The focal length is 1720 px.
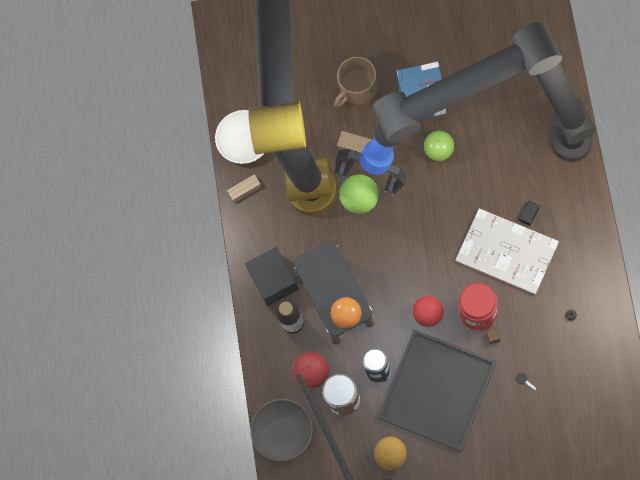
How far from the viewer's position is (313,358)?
3.79 m

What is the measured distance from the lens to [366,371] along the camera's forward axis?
12.310ft

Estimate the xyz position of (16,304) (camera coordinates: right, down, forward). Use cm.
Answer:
(-84.9, 18.0, 480.7)

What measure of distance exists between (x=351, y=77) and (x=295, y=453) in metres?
0.90

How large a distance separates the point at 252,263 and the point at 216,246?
3.057 feet

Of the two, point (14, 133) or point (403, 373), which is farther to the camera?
point (14, 133)

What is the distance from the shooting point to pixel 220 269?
4.78m

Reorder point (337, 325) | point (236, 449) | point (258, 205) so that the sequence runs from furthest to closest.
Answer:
point (236, 449) → point (258, 205) → point (337, 325)

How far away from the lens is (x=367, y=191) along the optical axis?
3.60 metres

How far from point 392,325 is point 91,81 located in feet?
4.99

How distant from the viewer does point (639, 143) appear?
15.596 ft

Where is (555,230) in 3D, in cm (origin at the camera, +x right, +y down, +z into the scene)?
(53.3, -2.2, 389.2)

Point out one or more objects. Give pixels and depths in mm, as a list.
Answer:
- block (244, 188): 3967 mm
- can (341, 394): 3726 mm

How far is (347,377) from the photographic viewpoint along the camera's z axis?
3.73m

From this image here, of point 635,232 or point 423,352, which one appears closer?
point 423,352

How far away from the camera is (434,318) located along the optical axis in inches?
149.94

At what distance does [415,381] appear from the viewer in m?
3.83

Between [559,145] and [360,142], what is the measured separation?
1.485 ft
